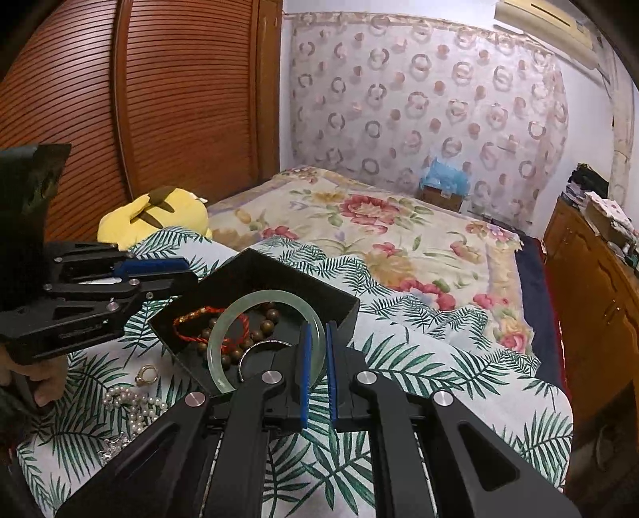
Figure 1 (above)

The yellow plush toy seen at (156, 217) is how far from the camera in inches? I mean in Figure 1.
~22.7 inches
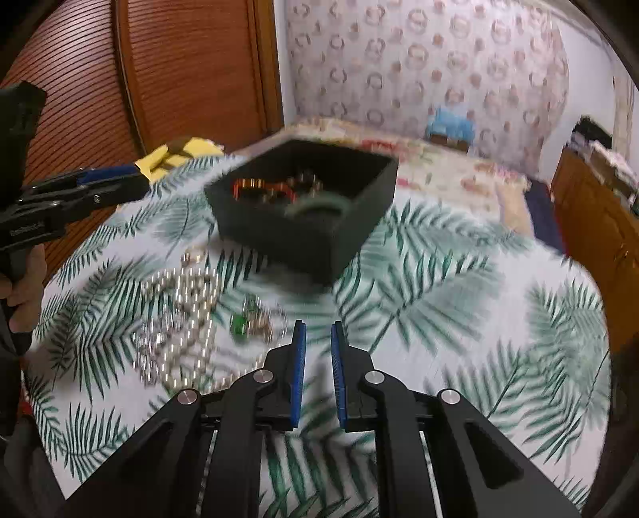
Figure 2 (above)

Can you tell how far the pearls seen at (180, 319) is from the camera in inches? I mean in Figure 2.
~6.6 inches
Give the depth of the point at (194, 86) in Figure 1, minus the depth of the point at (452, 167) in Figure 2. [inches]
-9.0 inches
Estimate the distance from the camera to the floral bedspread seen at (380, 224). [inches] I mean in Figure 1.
~38.9 inches
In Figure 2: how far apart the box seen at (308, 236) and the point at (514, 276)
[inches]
~7.5 inches
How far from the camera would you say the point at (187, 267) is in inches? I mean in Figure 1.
~6.5 inches
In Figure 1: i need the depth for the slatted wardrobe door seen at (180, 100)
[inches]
~26.7 inches
